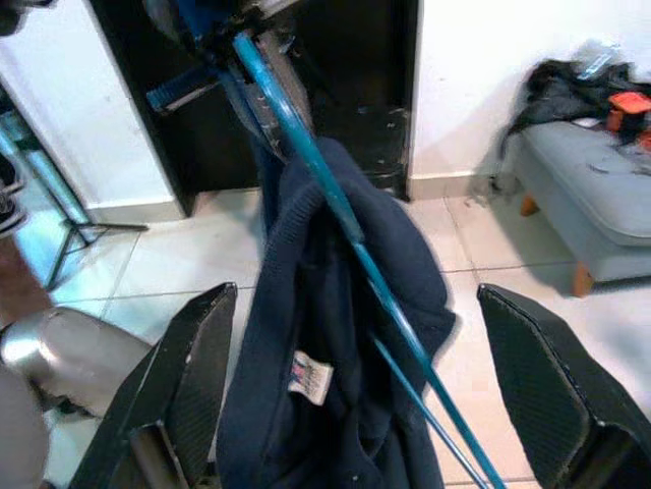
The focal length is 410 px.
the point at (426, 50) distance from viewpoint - 109.3 cm
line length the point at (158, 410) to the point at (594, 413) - 7.2 cm
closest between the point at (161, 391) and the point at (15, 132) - the point at (161, 391)
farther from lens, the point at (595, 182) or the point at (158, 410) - the point at (595, 182)
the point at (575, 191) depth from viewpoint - 92.4 cm
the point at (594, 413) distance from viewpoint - 6.7 cm
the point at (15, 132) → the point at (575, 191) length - 149.3 cm
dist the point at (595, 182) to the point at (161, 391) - 104.7 cm
